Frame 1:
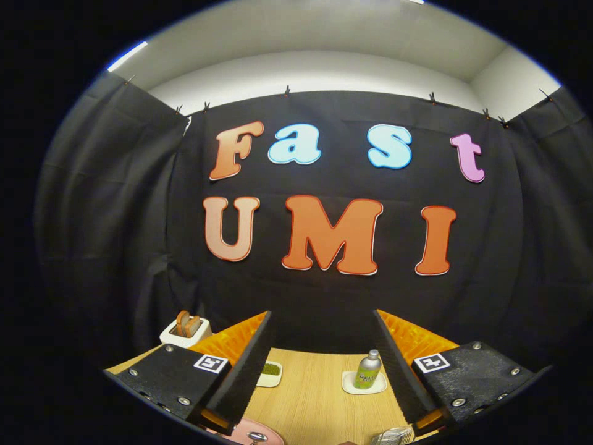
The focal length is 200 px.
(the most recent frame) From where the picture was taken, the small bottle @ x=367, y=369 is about 36.0 cm away.
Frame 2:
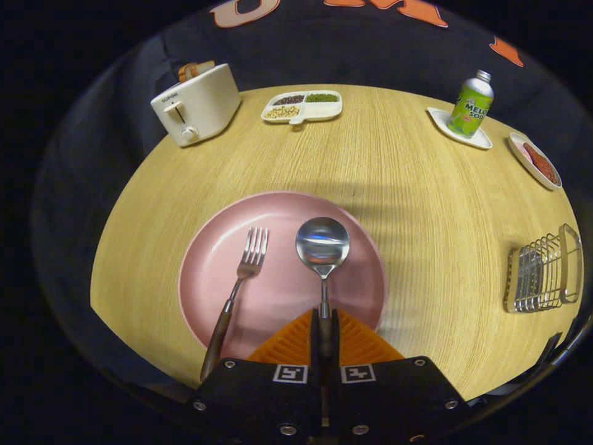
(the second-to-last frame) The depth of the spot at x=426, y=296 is 62.2 cm.
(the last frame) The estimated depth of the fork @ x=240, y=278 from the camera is 20.0 cm.
